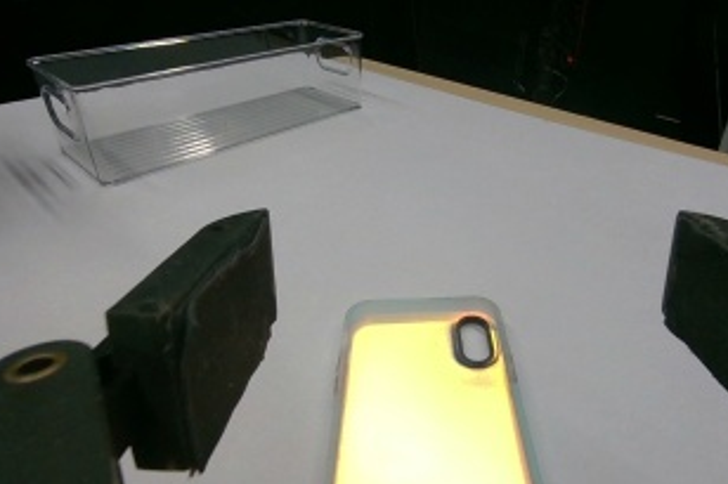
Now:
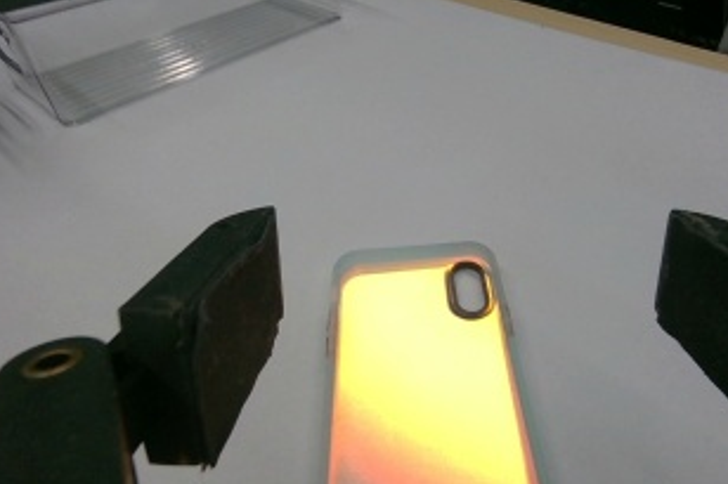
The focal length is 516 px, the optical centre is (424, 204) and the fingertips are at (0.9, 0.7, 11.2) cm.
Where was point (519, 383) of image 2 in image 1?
[522, 426]
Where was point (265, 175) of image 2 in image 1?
[284, 235]
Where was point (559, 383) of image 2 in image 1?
[562, 431]
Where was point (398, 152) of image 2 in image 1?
[410, 219]
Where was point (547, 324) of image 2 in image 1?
[550, 376]
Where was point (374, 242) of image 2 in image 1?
[385, 295]
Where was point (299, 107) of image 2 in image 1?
[319, 178]
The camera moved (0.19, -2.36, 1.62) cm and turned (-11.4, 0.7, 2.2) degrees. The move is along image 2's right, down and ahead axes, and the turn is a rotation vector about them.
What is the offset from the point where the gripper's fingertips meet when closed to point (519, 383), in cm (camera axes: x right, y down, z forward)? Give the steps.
In image 1: (522, 426)
Lens distortion: small
Corrected for the turn = (522, 426) rotated by (11.4, -0.7, -2.2) degrees = (516, 309)
Shift in y = 309 - 383 = -74 px
Pixels from centre = 309 - 204 = 105 px
Depth = (focal length * move down - pixels from centre * move ahead) / shift = (516 * (-2.36) - 105 * 1.62) / (-74) = (-1217.76 - 170.1) / (-74) = -1387.86 / (-74) = 18.8 cm
Right of the camera = (x - centre x) * depth / focal length = (519 - 424) * 18.8 / 516 = 3.5 cm
Down from the camera = (y - centre y) * depth / focal length = (383 - 204) * 18.8 / 516 = 6.5 cm
Offset = (right, down, depth) - fingertips = (3.5, 6.5, 18.8) - (0.9, 0.7, 11.2) = (2.6, 5.8, 7.6) cm
Would closing now pinch that exact spot? no
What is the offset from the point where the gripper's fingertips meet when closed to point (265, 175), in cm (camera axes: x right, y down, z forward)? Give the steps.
In image 1: (284, 235)
Lens distortion: small
Corrected for the turn = (284, 235) rotated by (11.4, -0.7, -2.2) degrees = (276, 137)
Shift in y = 137 - 175 = -38 px
Pixels from centre = 137 - 204 = -67 px
Depth = (focal length * move down - pixels from centre * move ahead) / shift = (516 * (-2.36) - (-67) * 1.62) / (-38) = (-1217.76 - (-108.54)) / (-38) = -1109.22 / (-38) = 29.2 cm
Right of the camera = (x - centre x) * depth / focal length = (265 - 424) * 29.2 / 516 = -9.0 cm
Down from the camera = (y - centre y) * depth / focal length = (175 - 204) * 29.2 / 516 = -1.6 cm
Offset = (right, down, depth) - fingertips = (-9.0, -1.6, 29.2) - (0.9, 0.7, 11.2) = (-9.9, -2.3, 18.0) cm
Would closing now pinch that exact spot? no
